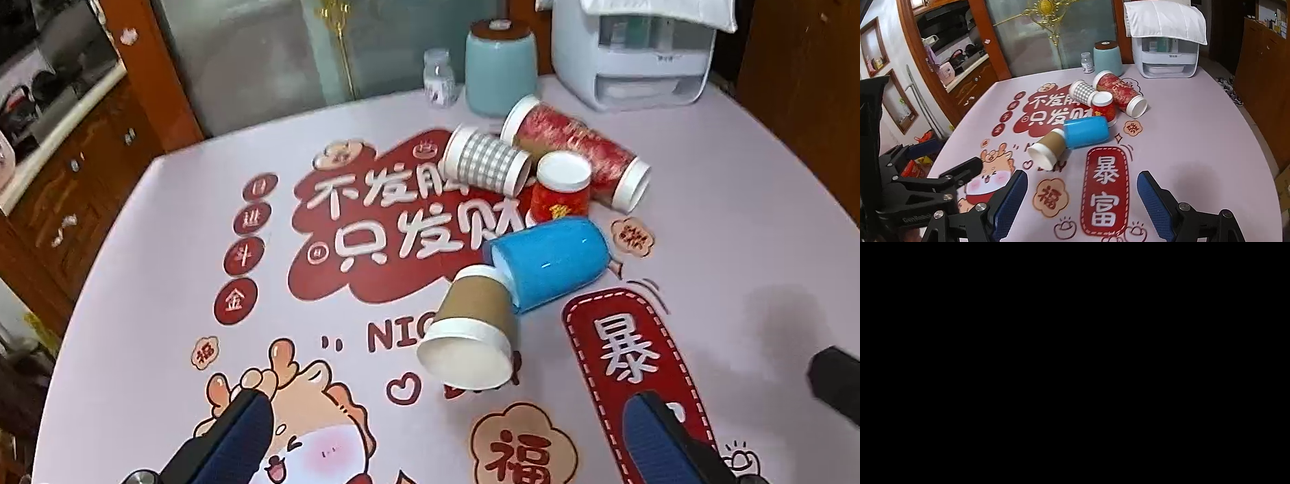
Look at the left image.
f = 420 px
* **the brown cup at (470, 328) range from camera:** 12 inches.
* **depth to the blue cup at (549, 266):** 14 inches.
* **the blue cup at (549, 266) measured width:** 3 inches.
